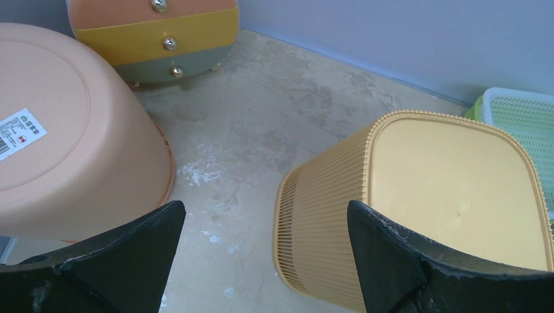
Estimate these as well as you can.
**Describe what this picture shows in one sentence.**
Two black gripper fingers reach over a grey surface with a ribbed beige container on the right, a smooth pale pink tub on its side at the left, and part of a pale green basket and a multicoloured object with metal studs near a bluish wall.

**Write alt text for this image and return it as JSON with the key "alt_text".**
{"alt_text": "View between two black gripper fingers of plastic containers lying on a grey surface beside a bluish wall"}

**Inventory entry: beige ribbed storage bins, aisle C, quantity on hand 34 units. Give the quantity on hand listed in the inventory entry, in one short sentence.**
The quantity on hand is 34 units.

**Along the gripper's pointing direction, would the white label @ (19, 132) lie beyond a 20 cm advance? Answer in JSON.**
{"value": false}

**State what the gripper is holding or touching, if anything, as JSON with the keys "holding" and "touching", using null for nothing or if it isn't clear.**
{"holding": null, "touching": null}

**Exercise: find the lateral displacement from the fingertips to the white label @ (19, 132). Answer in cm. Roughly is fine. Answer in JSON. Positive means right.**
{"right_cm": -23}

